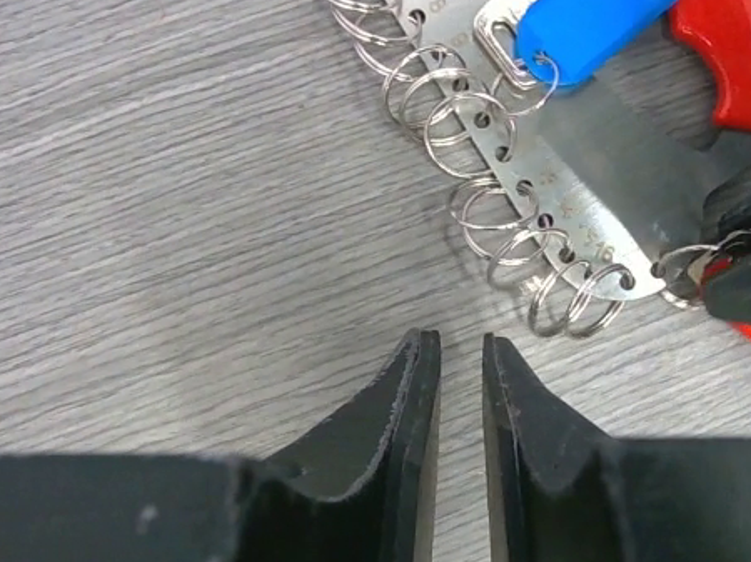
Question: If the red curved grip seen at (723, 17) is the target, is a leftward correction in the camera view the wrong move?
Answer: yes

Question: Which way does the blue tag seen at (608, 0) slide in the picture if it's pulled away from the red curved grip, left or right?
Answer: left

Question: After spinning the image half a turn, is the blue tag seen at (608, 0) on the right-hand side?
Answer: no

